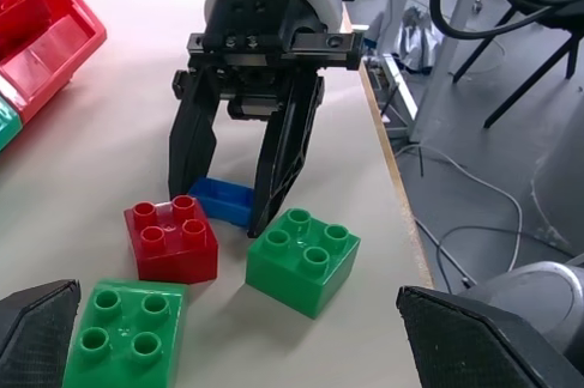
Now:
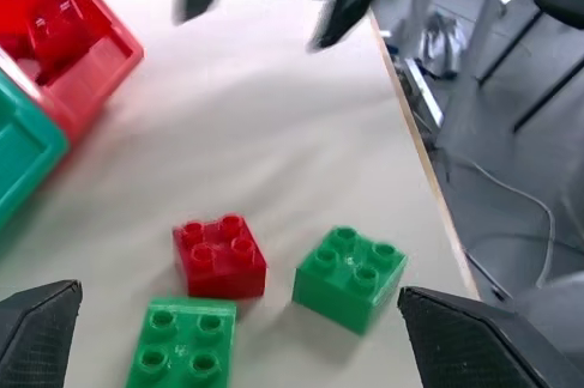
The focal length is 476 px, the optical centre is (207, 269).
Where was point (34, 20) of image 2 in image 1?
out of view
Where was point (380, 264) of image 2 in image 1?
[332, 246]
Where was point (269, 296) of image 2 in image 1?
[221, 278]
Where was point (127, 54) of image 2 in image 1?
[89, 34]
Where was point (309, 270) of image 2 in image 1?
[260, 252]
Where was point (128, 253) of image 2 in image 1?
[82, 235]
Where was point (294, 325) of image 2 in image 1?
[246, 307]
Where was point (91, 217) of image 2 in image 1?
[46, 199]
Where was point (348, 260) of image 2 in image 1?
[300, 243]
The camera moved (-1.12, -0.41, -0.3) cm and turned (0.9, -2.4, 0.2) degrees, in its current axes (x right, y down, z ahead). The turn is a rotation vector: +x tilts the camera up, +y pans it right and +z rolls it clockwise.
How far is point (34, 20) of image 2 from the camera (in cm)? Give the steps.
Same point in image 1: out of view, so can't triangulate
Depth by eye ≈ 31.8 cm
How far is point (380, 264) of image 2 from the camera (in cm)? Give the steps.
Same point in image 1: (332, 246)
Lens distortion: small
With the camera's turn undone = (332, 246) rotated by (-0.9, 2.4, -0.2) degrees = (353, 253)
Parallax in x = 353 - 380 = -27 px
Pixels from centre = 353 - 207 = 146 px
Depth = (focal length · move right - pixels from centre · move ahead) / parallax = (476 · (-1.12) - 146 · (-0.3)) / (-27) = (-533.12 - (-43.8)) / (-27) = -489.32 / (-27) = 18.1 cm
